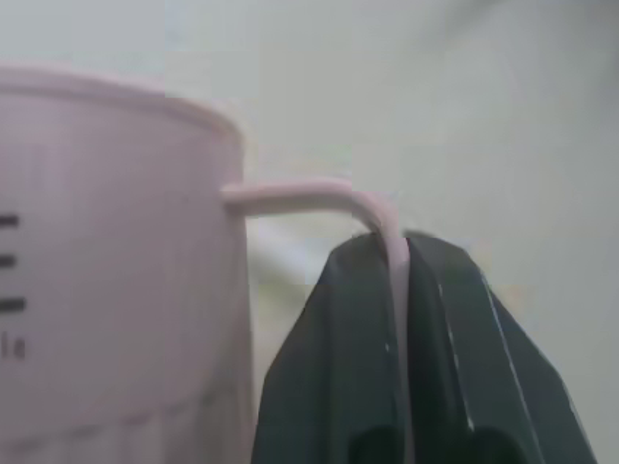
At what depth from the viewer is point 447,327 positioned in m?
0.07

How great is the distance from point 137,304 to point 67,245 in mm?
12

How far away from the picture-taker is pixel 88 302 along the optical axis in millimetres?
78

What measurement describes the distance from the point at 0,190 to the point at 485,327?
6.3cm

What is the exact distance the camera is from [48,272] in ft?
0.25

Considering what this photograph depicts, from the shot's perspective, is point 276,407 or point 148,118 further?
point 148,118

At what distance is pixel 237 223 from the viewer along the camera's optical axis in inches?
3.95

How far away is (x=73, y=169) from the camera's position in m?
0.08

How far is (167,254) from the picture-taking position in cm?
8.6

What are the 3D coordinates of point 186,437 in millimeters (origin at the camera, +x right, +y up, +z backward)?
(-17, -29, -82)

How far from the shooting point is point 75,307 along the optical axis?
0.08m

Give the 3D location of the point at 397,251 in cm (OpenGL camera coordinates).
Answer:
(1.3, -0.3, -8.1)

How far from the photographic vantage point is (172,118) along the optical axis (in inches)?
3.53

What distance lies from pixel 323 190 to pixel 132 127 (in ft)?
0.10

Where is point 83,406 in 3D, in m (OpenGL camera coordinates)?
(-0.028, -0.022, -0.074)

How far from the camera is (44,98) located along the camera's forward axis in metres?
0.08

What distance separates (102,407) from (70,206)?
27 millimetres

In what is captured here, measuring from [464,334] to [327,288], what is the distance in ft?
0.06
